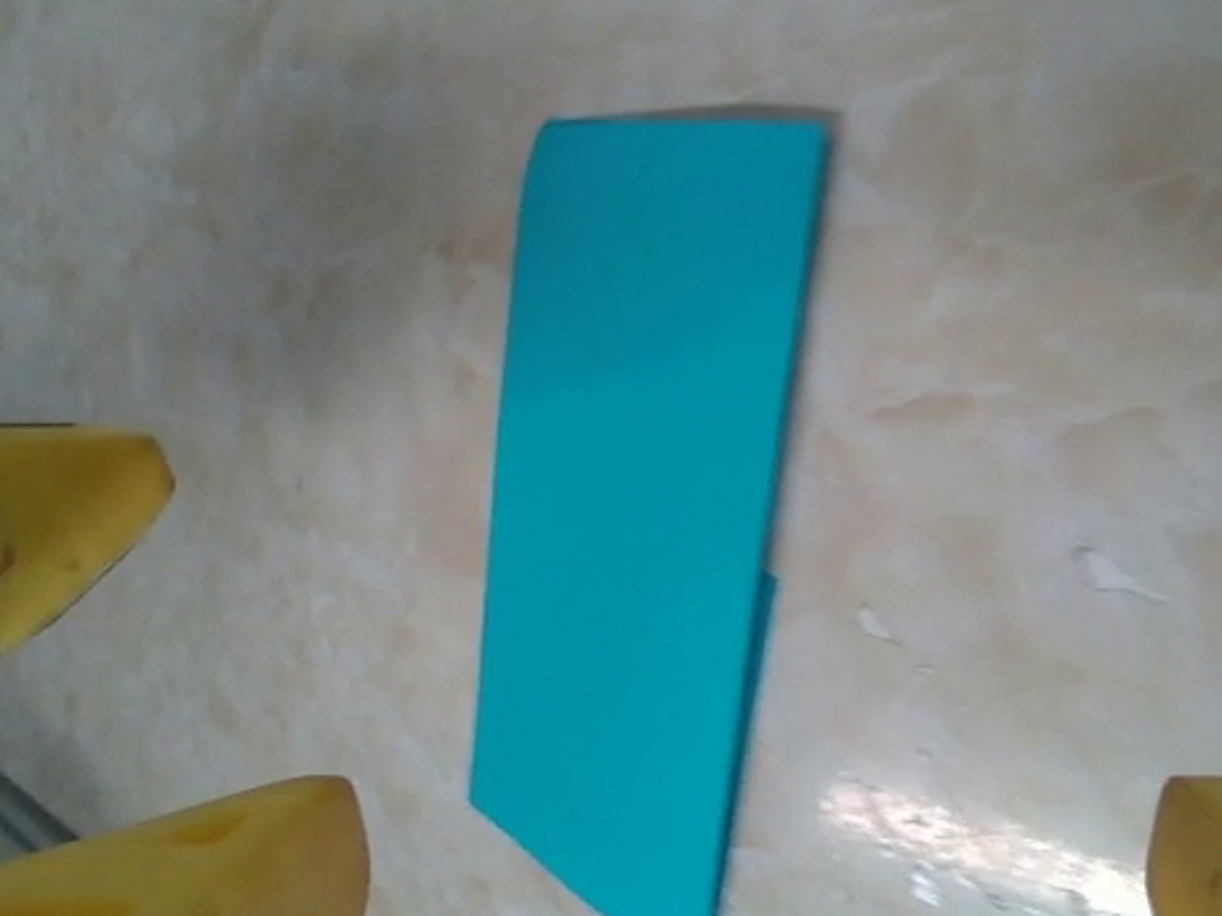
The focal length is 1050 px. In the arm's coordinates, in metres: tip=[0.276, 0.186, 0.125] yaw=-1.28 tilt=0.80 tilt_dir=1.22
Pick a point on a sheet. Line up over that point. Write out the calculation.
Sheet: pixel (650, 533)
Spot straight below the gripper: (1174, 632)
Gap right in the image ~ -0.124 m
Gap up in the image ~ 0.010 m
Image right, in the arm's axes = (cos(yaw), sin(yaw)) = (cos(-1.28), sin(-1.28)) = (0.287, -0.958)
Image up, in the arm's axes = (-sin(yaw), cos(yaw)) = (0.958, 0.287)
Move = gap right * image right + gap up * image up = -0.124 * (0.287, -0.958) + 0.010 * (0.958, 0.287) = (-0.026, 0.122) m
Goal = tip + move = (0.276, 0.186) + (-0.026, 0.122) = (0.250, 0.308) m
Distance to move = sqrt((-0.026)**2 + 0.122**2) = 0.125 m
Lined up before the move (within 0.02 m)? 0.125 >= 0.02, so no
